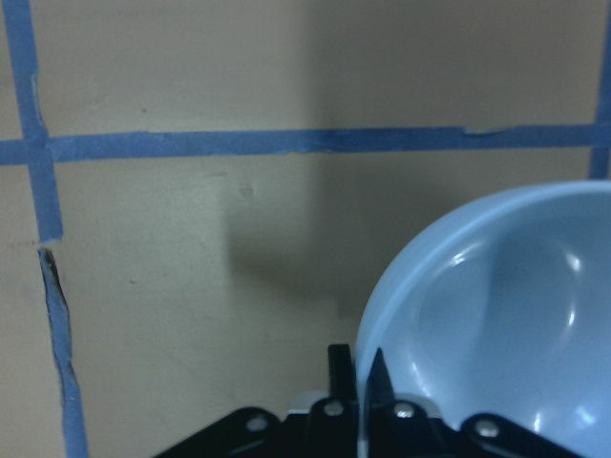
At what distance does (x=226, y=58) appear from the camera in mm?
184

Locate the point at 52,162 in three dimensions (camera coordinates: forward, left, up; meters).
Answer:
(0.187, 0.108, 0.029)

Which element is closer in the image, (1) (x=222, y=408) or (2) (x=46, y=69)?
(2) (x=46, y=69)

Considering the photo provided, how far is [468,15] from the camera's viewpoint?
0.187m

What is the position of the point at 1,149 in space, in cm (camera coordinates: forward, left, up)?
(18.4, 12.8, 3.4)

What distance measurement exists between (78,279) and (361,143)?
140 millimetres

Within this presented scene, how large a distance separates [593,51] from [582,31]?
10mm

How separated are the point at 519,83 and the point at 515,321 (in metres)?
0.106

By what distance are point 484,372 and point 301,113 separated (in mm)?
143

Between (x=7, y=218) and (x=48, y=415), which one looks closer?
(x=7, y=218)

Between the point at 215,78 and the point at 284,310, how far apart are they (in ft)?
0.353

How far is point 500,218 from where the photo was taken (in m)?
0.186

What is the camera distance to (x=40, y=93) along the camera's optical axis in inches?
7.13

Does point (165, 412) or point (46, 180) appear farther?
point (165, 412)

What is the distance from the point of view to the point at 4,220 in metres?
0.191

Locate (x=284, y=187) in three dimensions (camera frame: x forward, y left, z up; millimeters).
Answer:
(197, 10, 19)

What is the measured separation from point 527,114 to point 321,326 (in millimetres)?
135

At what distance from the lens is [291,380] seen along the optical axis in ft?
0.711

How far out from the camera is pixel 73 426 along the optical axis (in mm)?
213

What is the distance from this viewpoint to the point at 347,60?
0.187 m

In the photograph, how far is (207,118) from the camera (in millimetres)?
188
